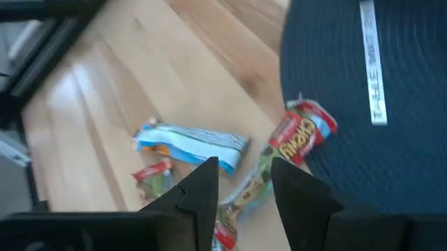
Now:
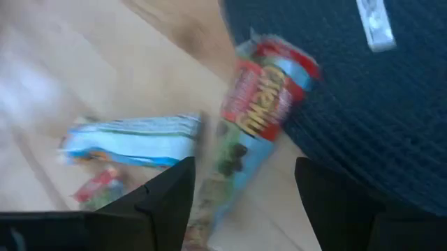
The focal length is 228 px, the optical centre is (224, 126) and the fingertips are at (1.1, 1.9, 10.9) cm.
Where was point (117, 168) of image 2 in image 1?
[171, 162]
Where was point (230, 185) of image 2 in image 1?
[265, 188]
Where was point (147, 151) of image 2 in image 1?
[205, 154]
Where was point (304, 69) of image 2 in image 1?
[328, 125]
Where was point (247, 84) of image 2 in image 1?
[290, 126]
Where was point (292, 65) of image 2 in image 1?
[321, 121]
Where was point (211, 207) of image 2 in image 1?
[248, 201]
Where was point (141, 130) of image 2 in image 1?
[204, 139]
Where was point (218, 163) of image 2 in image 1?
[262, 171]
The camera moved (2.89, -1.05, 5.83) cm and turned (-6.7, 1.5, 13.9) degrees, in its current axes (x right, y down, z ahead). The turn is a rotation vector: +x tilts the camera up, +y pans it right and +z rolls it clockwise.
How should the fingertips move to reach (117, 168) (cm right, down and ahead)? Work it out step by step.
Match in image 1: (171, 162)
Lens distortion: small
Corrected for the turn = (171, 162) rotated by (6.7, -1.5, -13.9) degrees = (172, 148)
Disparity in x = 172 - 117 = 55 px
Pixels from centre = 172 - 224 = -52 px
Depth = (focal length * move right - pixels from centre * move ahead) / disparity = (228 * 2.89 - (-52) * 5.83) / 55 = (658.92 - (-303.16)) / 55 = 962.08 / 55 = 17.5 cm
Right of the camera = (x - centre x) * depth / focal length = (117 - 224) * 17.5 / 228 = -8.2 cm
Down from the camera = (y - centre y) * depth / focal length = (168 - 126) * 17.5 / 228 = 3.2 cm
Offset = (right, down, depth) - fingertips = (-8.2, 3.2, 17.5) - (1.1, 1.9, 10.9) = (-9.3, 1.3, 6.6) cm
Would closing now pinch that exact spot? no
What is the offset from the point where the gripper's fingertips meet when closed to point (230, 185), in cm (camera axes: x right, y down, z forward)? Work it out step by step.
Match in image 1: (265, 188)
Lens distortion: small
Corrected for the turn = (265, 188) rotated by (6.7, -1.5, -13.9) degrees = (268, 150)
Disparity in x = 268 - 230 = 38 px
Pixels from centre = 268 - 224 = 44 px
Depth = (focal length * move right - pixels from centre * move ahead) / disparity = (228 * 2.89 - 44 * 5.83) / 38 = (658.92 - 256.52) / 38 = 402.4 / 38 = 10.6 cm
Right of the camera = (x - centre x) * depth / focal length = (230 - 224) * 10.6 / 228 = 0.3 cm
Down from the camera = (y - centre y) * depth / focal length = (185 - 126) * 10.6 / 228 = 2.7 cm
Offset = (right, down, depth) - fingertips = (0.3, 2.7, 10.6) - (1.1, 1.9, 10.9) = (-0.8, 0.8, -0.3) cm
Would closing now pinch that exact spot? yes
